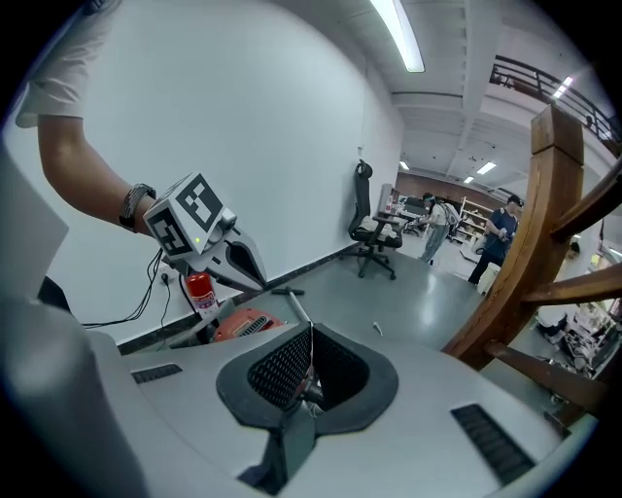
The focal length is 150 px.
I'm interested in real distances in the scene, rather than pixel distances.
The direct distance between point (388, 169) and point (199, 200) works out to 289.8 cm.
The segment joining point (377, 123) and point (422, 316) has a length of 227.7 cm.
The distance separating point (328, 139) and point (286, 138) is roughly 42.6 cm.
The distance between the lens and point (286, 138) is 77.9 cm.
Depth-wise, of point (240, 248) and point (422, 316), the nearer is point (240, 248).
